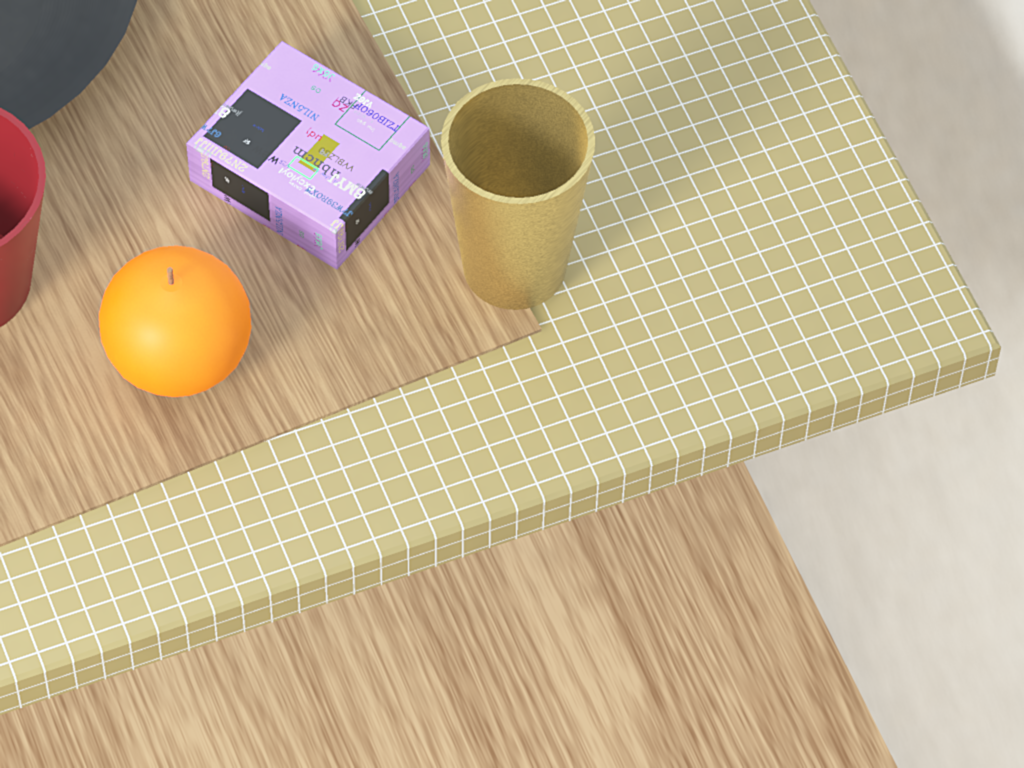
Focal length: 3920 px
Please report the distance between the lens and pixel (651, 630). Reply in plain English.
Along the camera's viewing axis, pixel (651, 630) is 255 centimeters out.
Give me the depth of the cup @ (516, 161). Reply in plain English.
Measured from the camera, the cup @ (516, 161) is 173 centimeters away.
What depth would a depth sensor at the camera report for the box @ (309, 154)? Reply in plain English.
From the viewpoint of this photo, the box @ (309, 154) is 176 centimeters away.
